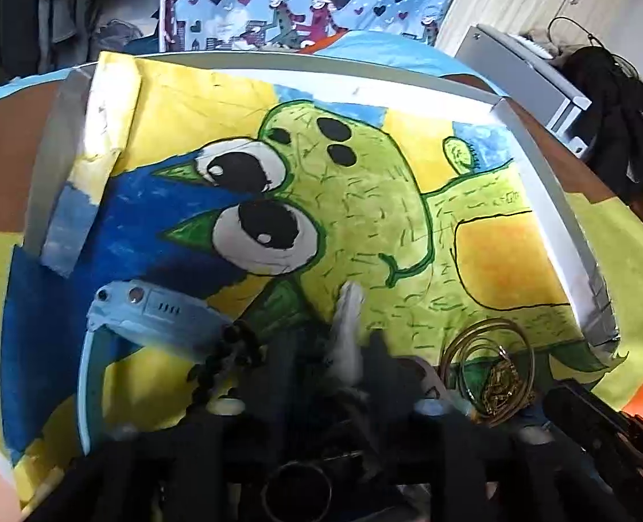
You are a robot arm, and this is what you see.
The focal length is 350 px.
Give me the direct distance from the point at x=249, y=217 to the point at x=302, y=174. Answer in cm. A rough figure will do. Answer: 4 cm
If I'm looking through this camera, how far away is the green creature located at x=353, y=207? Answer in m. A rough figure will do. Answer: 0.20 m
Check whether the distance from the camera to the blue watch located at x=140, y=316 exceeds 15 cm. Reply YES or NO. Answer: NO
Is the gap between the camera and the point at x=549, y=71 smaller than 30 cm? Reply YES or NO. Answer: NO
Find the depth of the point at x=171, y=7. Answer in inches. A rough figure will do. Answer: 21 in
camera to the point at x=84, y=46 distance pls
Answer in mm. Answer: 670 mm
